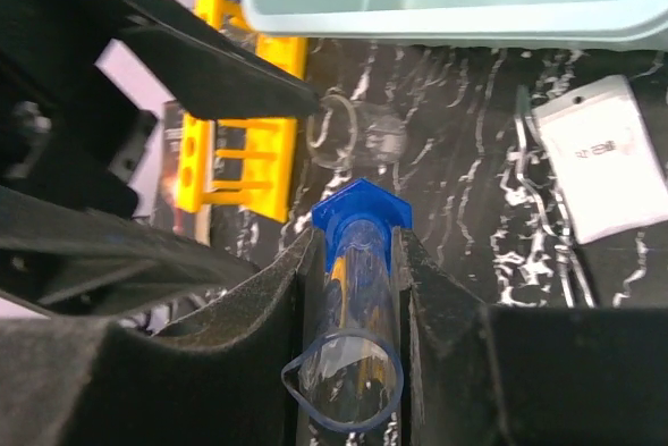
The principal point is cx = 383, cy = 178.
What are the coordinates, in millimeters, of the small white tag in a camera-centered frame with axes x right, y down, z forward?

(140, -5, 307)

